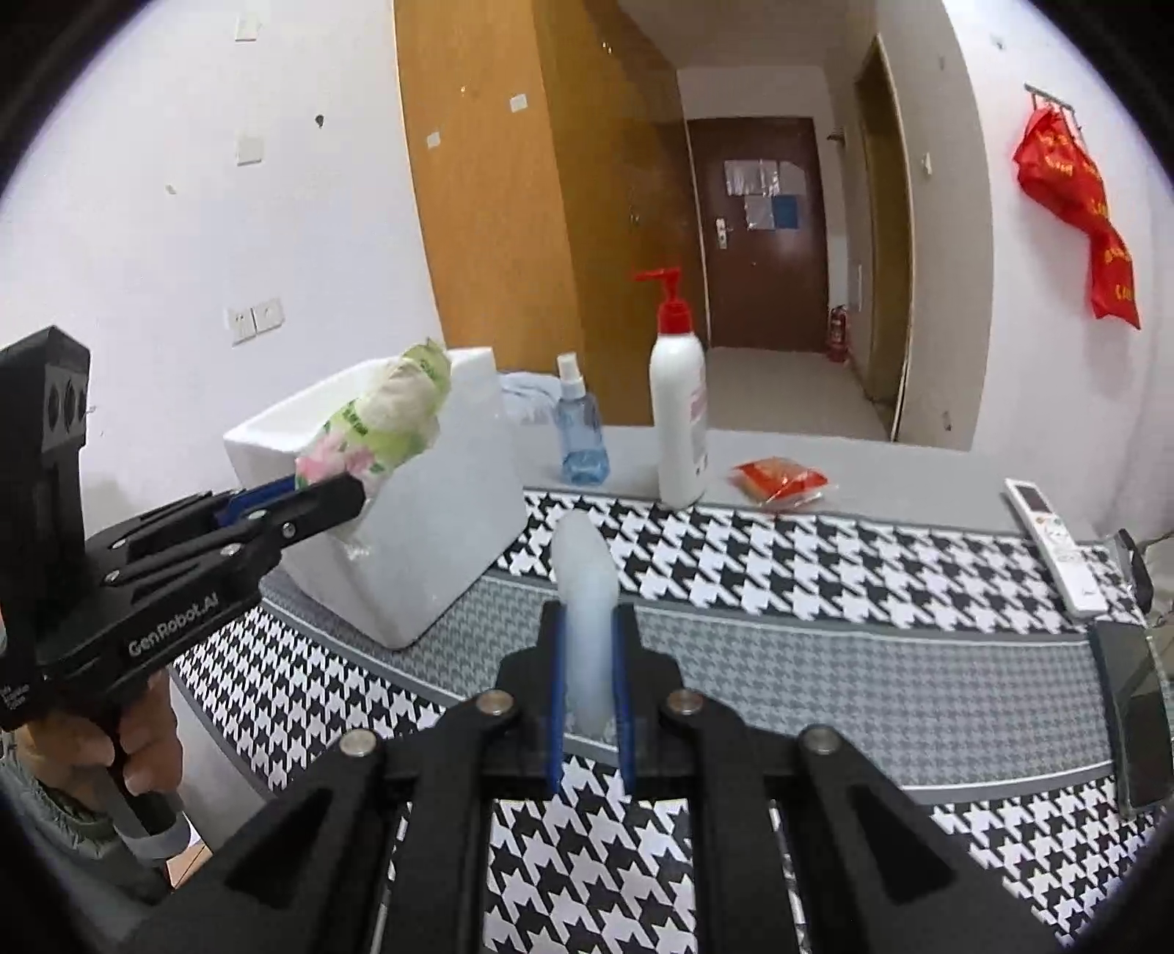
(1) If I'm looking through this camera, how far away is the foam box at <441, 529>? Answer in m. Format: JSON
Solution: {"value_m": 0.295}
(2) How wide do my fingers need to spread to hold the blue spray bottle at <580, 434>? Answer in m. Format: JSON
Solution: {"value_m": 0.042}
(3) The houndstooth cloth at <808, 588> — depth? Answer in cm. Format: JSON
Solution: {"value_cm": 28.1}
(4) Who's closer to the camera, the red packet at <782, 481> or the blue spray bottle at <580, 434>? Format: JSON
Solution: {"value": "red packet"}
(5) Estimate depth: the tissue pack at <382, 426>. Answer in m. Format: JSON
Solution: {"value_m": 0.169}
